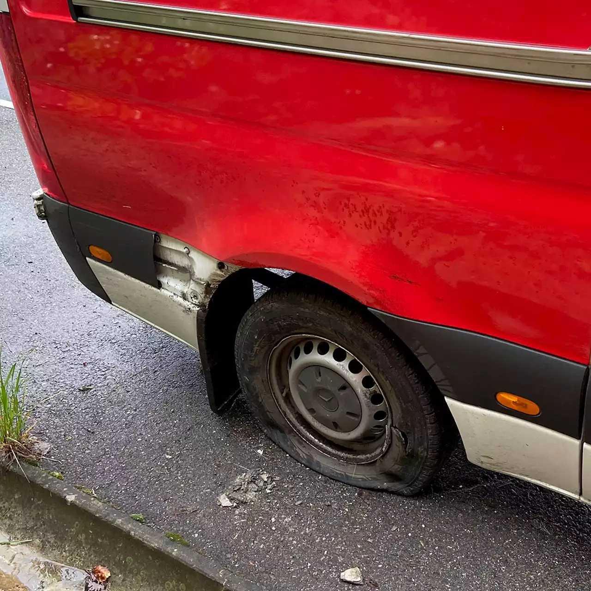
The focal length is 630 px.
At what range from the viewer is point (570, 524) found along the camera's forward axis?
221 centimetres

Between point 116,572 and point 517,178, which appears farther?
point 116,572

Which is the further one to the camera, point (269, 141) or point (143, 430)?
point (143, 430)

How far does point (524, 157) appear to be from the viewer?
1.40 meters

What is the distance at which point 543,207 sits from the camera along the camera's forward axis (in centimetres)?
143

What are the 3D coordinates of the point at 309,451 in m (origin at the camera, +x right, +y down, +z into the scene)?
(0.05, 0.62, 2.49)

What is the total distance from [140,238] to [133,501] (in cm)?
100

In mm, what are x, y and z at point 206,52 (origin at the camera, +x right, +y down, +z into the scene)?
(-250, -680, 1753)

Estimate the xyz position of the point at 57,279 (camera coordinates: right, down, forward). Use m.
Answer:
(-1.46, -0.10, 3.84)

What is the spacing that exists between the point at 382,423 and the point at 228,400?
0.80 metres

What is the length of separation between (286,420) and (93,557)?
33.2 inches

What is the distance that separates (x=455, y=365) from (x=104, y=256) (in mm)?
1454

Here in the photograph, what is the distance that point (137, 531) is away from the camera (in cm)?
215

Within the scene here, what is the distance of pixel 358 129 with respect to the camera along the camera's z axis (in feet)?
5.23

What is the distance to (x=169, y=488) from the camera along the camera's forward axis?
8.05ft

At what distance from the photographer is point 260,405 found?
2496 millimetres

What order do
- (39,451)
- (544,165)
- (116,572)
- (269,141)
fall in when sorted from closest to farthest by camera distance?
(544,165) < (269,141) < (116,572) < (39,451)

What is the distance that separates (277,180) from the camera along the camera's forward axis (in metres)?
1.80

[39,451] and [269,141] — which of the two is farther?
[39,451]

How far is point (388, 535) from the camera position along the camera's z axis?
7.30 feet

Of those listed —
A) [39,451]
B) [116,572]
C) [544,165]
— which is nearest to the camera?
[544,165]

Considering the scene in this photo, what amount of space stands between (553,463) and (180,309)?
1376 mm

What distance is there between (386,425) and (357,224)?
815 millimetres
